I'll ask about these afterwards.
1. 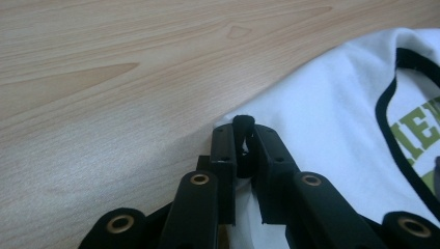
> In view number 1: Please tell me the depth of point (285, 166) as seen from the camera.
Roughly 7.0 centimetres.
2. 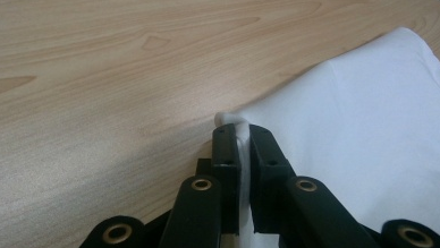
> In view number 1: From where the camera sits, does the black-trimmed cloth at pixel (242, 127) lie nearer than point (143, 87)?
Yes.
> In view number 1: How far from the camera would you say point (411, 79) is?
Roughly 16.5 centimetres.
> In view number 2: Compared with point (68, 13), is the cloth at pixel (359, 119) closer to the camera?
No.
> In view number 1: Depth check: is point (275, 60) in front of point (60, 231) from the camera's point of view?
No.
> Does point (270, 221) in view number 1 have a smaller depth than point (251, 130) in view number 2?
Yes.
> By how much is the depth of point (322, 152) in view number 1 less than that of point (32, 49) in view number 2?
3.3 centimetres.
